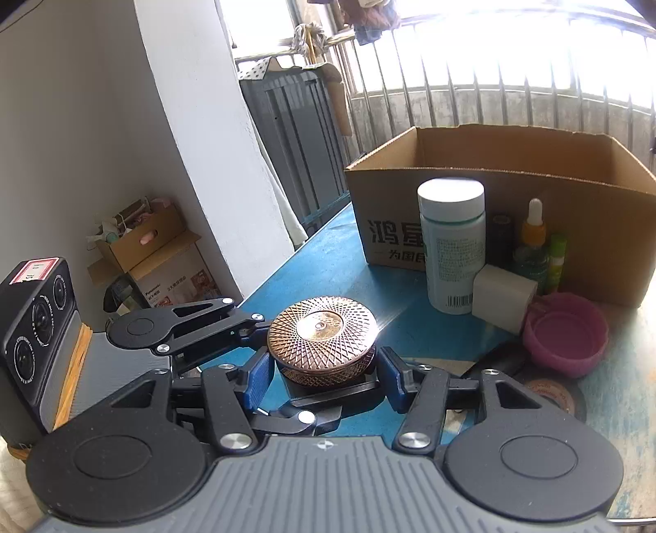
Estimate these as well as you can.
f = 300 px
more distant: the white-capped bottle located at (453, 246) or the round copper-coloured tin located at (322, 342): The white-capped bottle
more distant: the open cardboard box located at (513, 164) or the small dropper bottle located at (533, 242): The open cardboard box
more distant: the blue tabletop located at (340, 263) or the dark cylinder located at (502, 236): The blue tabletop
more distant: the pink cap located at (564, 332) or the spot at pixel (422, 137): The spot at pixel (422, 137)
